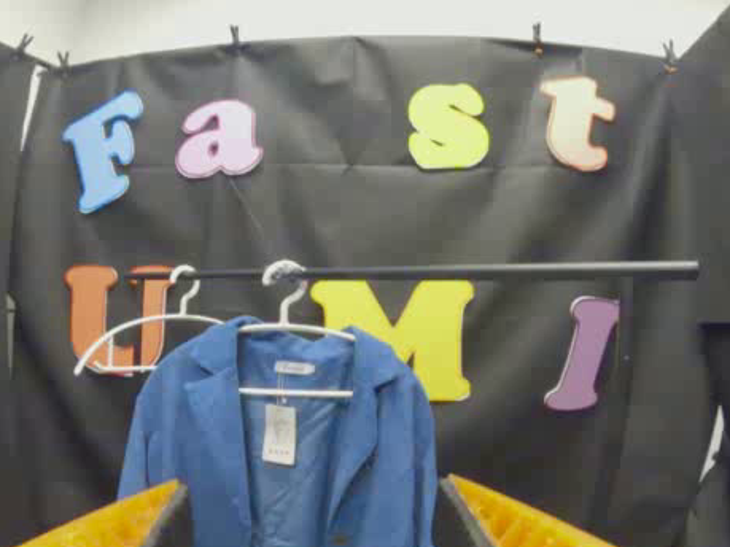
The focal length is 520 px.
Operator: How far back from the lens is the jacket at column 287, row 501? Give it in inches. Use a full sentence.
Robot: The camera sees the jacket at column 287, row 501 at a depth of 26.3 inches.
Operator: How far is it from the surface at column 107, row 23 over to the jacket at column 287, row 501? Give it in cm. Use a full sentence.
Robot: The distance of the surface at column 107, row 23 from the jacket at column 287, row 501 is about 208.2 centimetres.
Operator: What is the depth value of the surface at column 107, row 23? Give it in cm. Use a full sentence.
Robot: Along the camera's viewing axis, the surface at column 107, row 23 is 168.6 centimetres out.
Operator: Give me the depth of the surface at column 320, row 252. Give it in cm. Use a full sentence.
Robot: From where the picture was taken, the surface at column 320, row 252 is about 113.1 centimetres away.
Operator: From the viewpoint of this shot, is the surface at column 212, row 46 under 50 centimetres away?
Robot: no
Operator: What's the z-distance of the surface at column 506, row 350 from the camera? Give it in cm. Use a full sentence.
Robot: The z-distance from the camera to the surface at column 506, row 350 is 109.4 centimetres.
